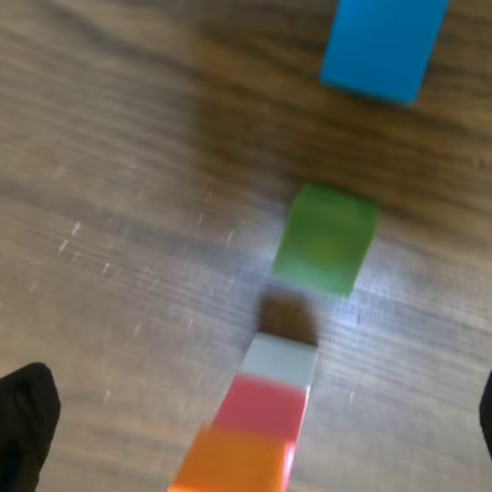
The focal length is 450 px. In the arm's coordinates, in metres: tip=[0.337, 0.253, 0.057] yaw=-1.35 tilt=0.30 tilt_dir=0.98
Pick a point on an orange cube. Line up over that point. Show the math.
Orange cube: at (238, 463)
Spot straight below the gripper: (309, 281)
Offset right in the picture: about -0.010 m
Offset up in the picture: about -0.032 m
Picture right, in the arm's axes = (cos(yaw), sin(yaw)) = (cos(-1.35), sin(-1.35)) = (0.219, -0.976)
Picture up, in the arm's axes = (-sin(yaw), cos(yaw)) = (0.976, 0.219)
Move = offset right * picture right + offset up * picture up = -0.010 * (0.219, -0.976) + (-0.032) * (0.976, 0.219) = (-0.033, 0.003) m
Goal = tip + move = (0.337, 0.253) + (-0.033, 0.003) = (0.304, 0.256) m
Length of the move = sqrt((-0.033)^2 + 0.003^2) = 0.033 m
Lined up before the move (within 0.02 m)? 0.033 >= 0.02, so no
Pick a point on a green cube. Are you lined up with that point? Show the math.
Green cube: at (325, 239)
Spot straight below the gripper: (309, 281)
Offset right in the picture: about 0.007 m
Offset up in the picture: about 0.023 m
Picture right, in the arm's axes = (cos(yaw), sin(yaw)) = (cos(-1.35), sin(-1.35)) = (0.219, -0.976)
Picture up, in the arm's axes = (-sin(yaw), cos(yaw)) = (0.976, 0.219)
Move = offset right * picture right + offset up * picture up = 0.007 * (0.219, -0.976) + 0.023 * (0.976, 0.219) = (0.024, -0.002) m
Goal = tip + move = (0.337, 0.253) + (0.024, -0.002) = (0.361, 0.251) m
Length of the move = sqrt(0.024^2 + (-0.002)^2) = 0.024 m
Lined up (within 0.02 m)? 0.024 >= 0.02, so no
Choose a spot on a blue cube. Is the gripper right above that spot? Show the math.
Blue cube: at (386, 49)
Spot straight below the gripper: (309, 281)
Offset right in the picture: about 0.020 m
Offset up in the picture: about 0.075 m
Picture right, in the arm's axes = (cos(yaw), sin(yaw)) = (cos(-1.35), sin(-1.35)) = (0.219, -0.976)
Picture up, in the arm's axes = (-sin(yaw), cos(yaw)) = (0.976, 0.219)
Move = offset right * picture right + offset up * picture up = 0.020 * (0.219, -0.976) + 0.075 * (0.976, 0.219) = (0.078, -0.003) m
Goal = tip + move = (0.337, 0.253) + (0.078, -0.003) = (0.415, 0.250) m
Length of the move = sqrt(0.078^2 + (-0.003)^2) = 0.078 m
Lined up (within 0.02 m)? 0.078 >= 0.02, so no
